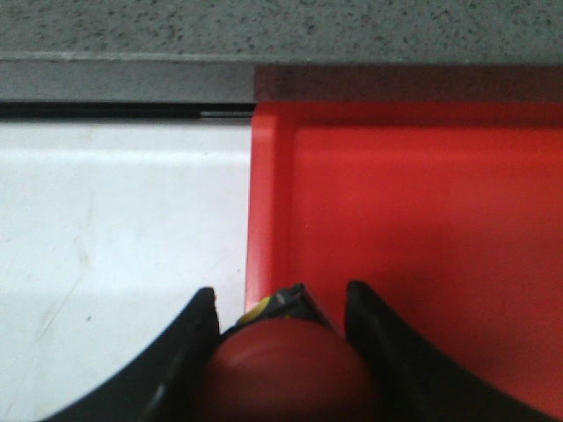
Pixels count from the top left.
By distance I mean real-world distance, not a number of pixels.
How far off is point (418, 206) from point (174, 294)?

Roughly 0.153 m.

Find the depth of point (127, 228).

Roughly 0.261 m.

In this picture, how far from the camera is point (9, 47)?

Roughly 0.185 m.

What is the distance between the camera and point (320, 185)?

Roughly 0.261 m.

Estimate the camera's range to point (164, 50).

Roughly 0.183 m.

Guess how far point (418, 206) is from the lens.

Roughly 0.256 m.

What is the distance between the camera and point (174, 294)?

Roughly 0.252 m.

